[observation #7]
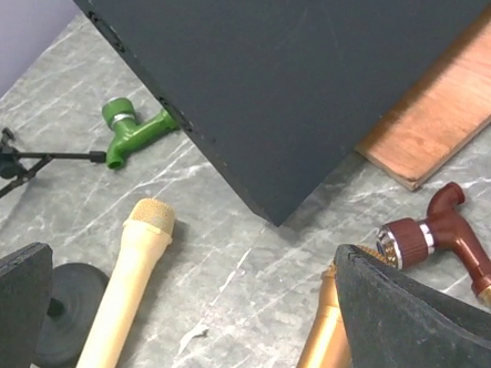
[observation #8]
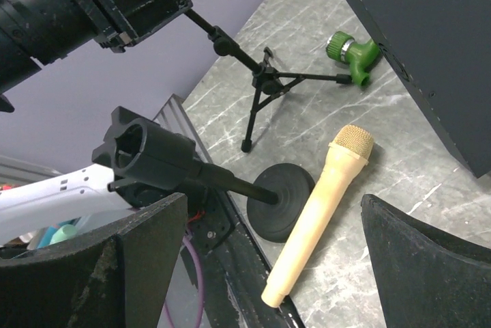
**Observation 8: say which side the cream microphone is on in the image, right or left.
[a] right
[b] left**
a

